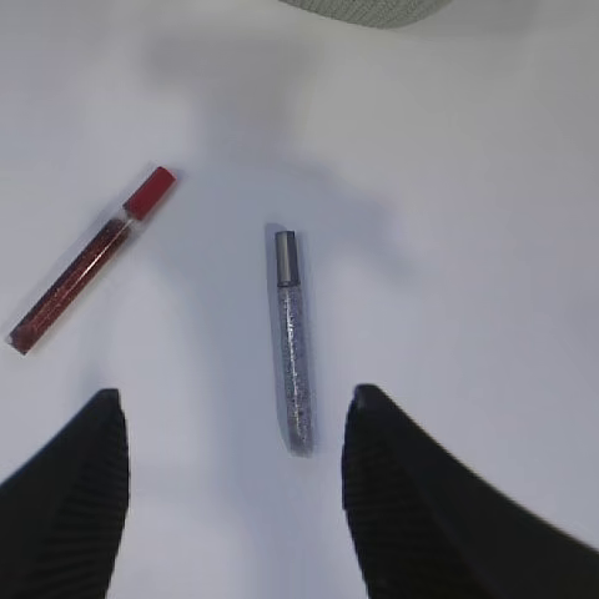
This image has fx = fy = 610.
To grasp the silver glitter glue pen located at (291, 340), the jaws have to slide right.
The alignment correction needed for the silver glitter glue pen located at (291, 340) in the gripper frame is 37 mm to the right and 107 mm down.
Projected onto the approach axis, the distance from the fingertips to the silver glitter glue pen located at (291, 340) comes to 206 mm.
